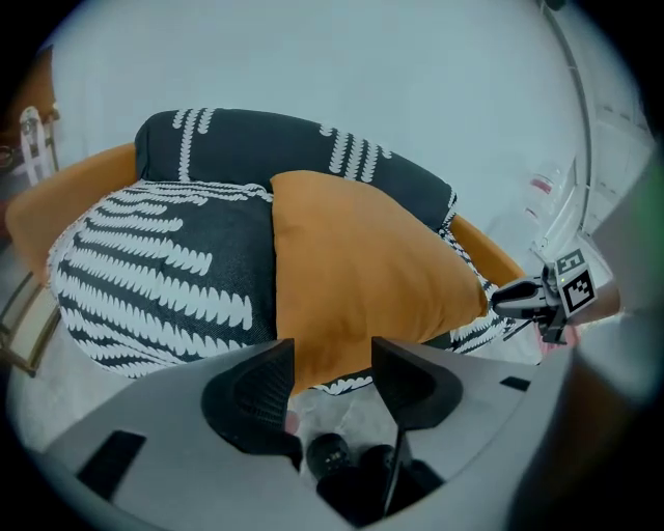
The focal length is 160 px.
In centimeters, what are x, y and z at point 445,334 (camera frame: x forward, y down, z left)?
(29.0, 16.1, -25.4)

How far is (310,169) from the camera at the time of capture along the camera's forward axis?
0.532 meters

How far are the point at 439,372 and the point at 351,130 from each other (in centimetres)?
76.1

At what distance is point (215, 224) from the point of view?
0.276 m

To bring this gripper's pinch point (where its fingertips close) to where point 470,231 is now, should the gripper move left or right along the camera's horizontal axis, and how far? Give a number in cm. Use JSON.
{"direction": "right", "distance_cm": 68.7}

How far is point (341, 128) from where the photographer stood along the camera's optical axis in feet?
1.704

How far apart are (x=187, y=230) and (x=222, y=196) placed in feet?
0.637

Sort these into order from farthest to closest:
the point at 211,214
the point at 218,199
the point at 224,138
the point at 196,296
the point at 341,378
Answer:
the point at 224,138 > the point at 218,199 > the point at 211,214 > the point at 341,378 > the point at 196,296

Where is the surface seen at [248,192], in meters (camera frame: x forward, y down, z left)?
(0.430, -0.220, 0.260)

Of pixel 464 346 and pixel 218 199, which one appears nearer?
pixel 464 346

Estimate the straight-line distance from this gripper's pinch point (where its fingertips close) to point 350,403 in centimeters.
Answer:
52.7

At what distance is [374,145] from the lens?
54.9 centimetres

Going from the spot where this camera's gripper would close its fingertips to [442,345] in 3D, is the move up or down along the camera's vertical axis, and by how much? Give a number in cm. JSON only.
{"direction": "down", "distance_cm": 13.1}

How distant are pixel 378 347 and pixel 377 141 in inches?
30.28

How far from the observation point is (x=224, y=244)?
24.8cm

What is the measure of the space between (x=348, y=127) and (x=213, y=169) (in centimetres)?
55.3

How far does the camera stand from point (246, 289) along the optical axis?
20.7cm

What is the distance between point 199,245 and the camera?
0.227m

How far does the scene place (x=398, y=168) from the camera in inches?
23.24

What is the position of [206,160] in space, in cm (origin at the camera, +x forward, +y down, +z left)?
(43.0, -38.5, 46.8)

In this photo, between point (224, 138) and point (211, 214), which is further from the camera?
point (224, 138)

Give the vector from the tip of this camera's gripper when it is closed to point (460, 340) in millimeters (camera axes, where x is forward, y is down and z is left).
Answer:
(186, 136, -302)

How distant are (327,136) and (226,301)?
0.618 meters

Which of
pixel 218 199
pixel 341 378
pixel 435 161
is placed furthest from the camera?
pixel 435 161

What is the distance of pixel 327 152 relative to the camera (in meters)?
0.516

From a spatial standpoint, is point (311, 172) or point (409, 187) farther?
point (409, 187)

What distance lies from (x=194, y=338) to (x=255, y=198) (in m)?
0.384
